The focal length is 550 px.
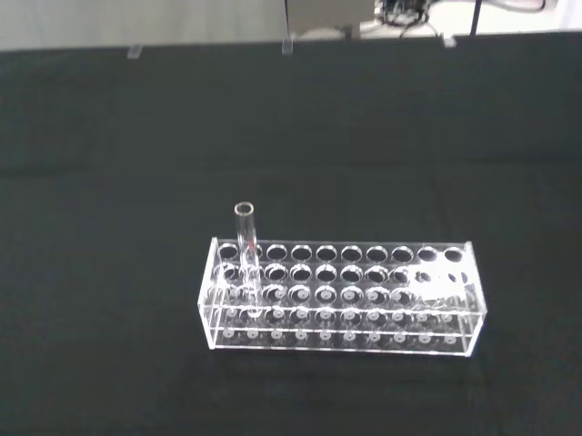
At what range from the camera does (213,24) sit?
159.9cm

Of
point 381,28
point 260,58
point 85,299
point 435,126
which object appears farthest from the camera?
point 381,28

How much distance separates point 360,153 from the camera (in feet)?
2.47

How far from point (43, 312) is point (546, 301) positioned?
52.0cm

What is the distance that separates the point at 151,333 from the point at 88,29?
4.105ft

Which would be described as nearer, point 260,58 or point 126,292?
point 126,292

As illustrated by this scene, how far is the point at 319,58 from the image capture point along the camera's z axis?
36.51 inches

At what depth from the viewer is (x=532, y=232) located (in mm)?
643

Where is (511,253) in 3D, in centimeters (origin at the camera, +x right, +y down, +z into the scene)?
(24.2, 3.9, 62.2)

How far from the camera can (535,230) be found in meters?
0.65

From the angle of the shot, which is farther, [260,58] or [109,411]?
[260,58]

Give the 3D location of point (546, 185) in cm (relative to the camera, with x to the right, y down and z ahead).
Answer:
(31.4, -4.2, 69.8)

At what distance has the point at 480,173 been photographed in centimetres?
71.7

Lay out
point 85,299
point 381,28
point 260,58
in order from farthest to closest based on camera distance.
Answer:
1. point 381,28
2. point 260,58
3. point 85,299

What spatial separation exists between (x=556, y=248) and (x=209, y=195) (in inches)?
16.21

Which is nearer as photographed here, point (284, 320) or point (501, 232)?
point (284, 320)

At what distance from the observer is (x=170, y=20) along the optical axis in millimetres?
1570

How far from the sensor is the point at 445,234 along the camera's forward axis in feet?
2.11

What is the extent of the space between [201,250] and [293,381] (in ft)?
0.64

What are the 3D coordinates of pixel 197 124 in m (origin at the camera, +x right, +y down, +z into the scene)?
(-0.139, -0.137, 0.806)

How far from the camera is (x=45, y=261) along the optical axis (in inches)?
24.84

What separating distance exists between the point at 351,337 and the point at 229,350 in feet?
0.39

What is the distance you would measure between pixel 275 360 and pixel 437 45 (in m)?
0.65
